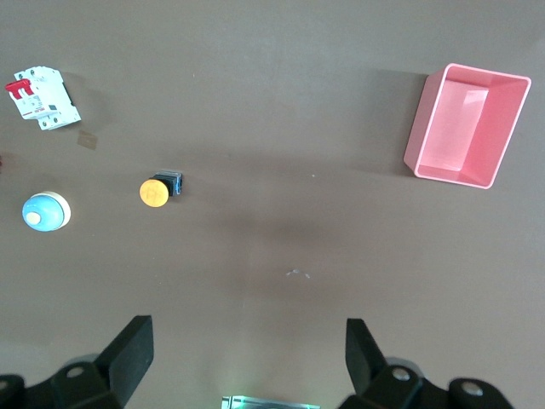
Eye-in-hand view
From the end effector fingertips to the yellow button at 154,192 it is 0.33 m.
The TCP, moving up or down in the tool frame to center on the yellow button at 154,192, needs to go 0.04 m up.
